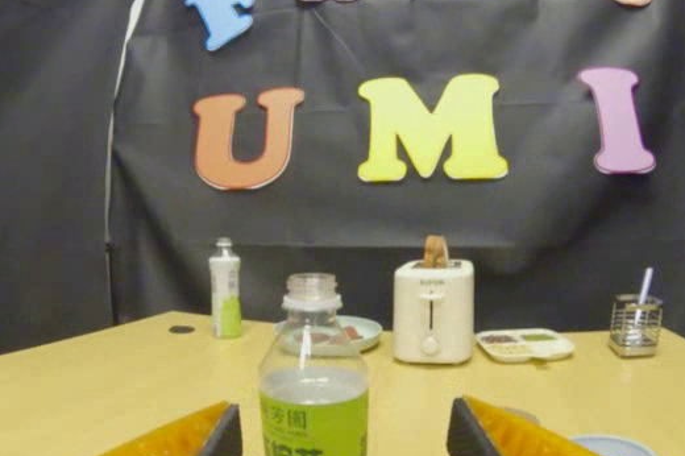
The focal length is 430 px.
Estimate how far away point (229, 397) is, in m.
0.485
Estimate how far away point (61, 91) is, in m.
0.921
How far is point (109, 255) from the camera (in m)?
1.123
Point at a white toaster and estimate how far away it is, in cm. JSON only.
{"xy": [432, 313], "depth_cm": 61.0}
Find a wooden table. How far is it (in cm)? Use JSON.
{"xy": [46, 401], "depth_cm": 35.9}
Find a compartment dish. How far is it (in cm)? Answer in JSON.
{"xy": [527, 345], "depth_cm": 62.0}
